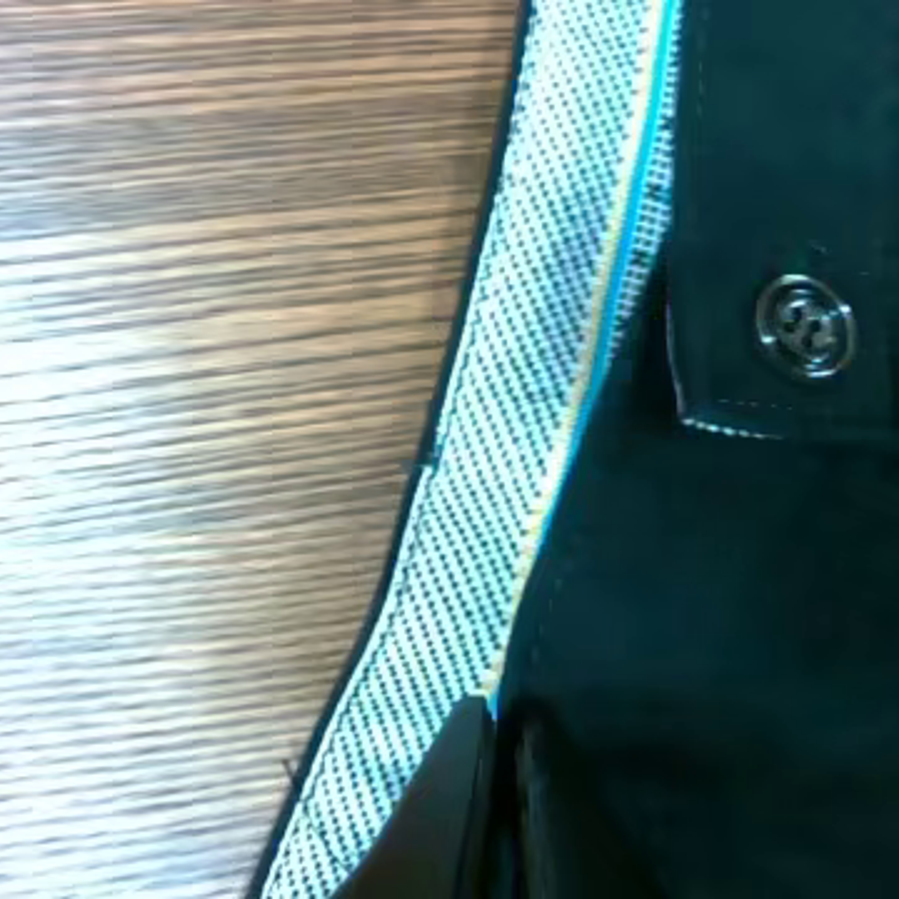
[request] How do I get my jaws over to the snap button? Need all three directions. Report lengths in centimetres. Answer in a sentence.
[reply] For the tool tip to get to the snap button, move it 4.4 centimeters right, 3.8 centimeters up and 4.6 centimeters forward.
